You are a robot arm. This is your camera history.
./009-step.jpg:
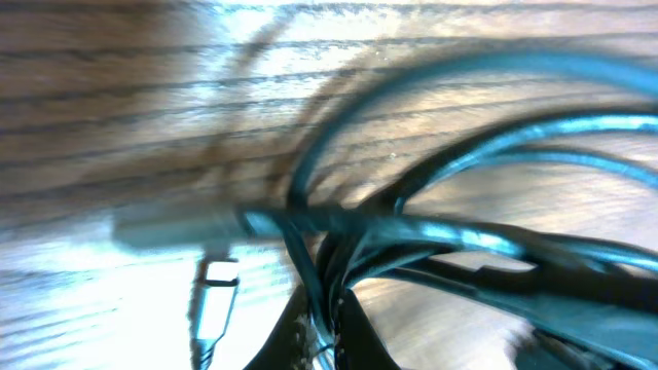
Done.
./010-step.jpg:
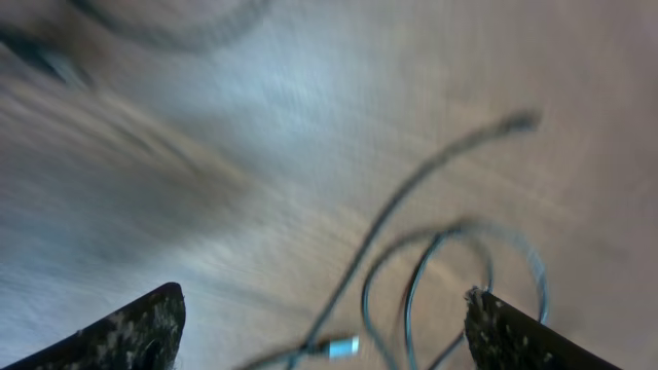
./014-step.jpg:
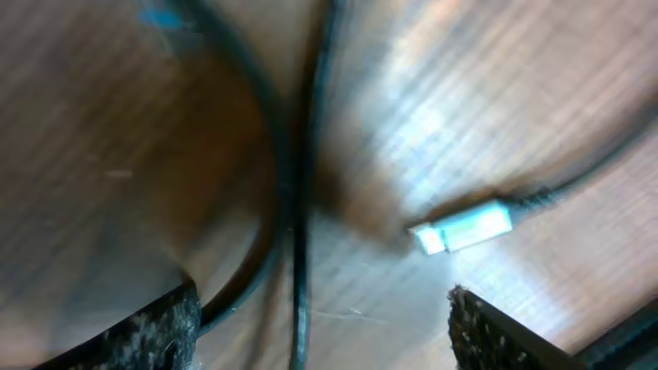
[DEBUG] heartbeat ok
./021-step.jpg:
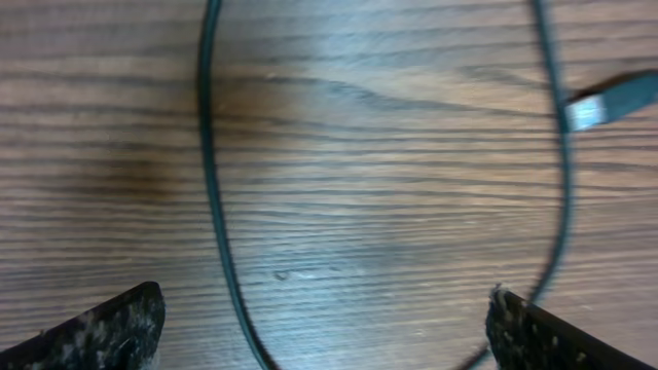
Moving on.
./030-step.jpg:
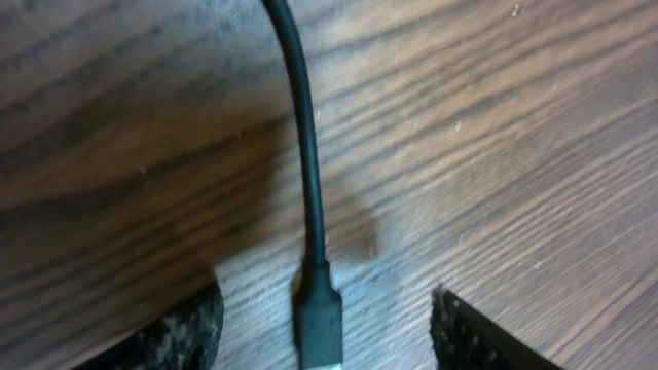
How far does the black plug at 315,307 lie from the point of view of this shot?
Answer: 10.3 cm.
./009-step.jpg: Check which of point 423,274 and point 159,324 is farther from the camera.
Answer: Point 423,274.
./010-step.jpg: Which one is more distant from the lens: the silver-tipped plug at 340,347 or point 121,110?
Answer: The silver-tipped plug at 340,347.
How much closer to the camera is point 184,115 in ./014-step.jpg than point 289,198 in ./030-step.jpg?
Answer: 2.3 cm.
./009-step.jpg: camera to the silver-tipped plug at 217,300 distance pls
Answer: 10.6 cm.
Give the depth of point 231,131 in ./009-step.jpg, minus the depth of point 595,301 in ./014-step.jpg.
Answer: -6.6 cm.
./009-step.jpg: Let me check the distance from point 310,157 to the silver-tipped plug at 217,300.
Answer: 5.5 cm.
